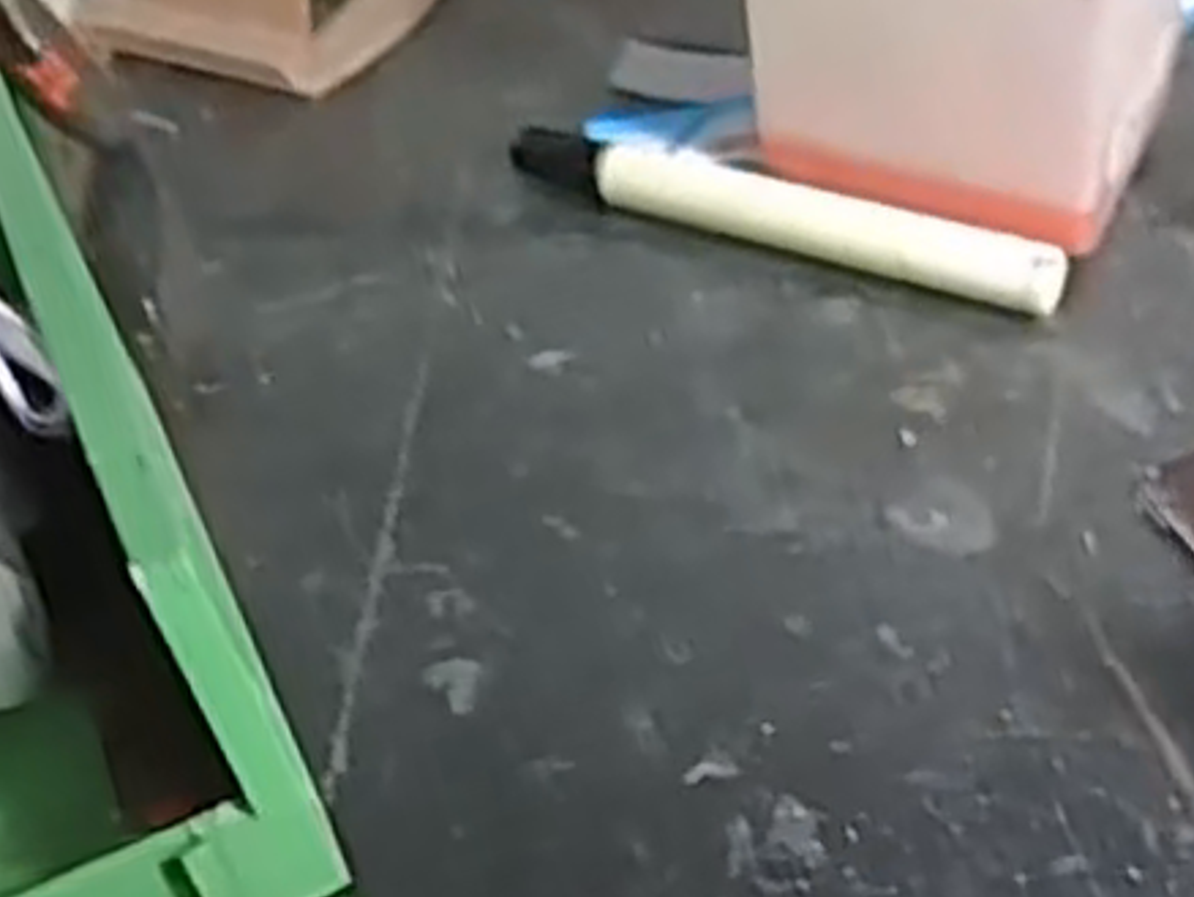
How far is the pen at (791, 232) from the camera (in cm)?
42.3
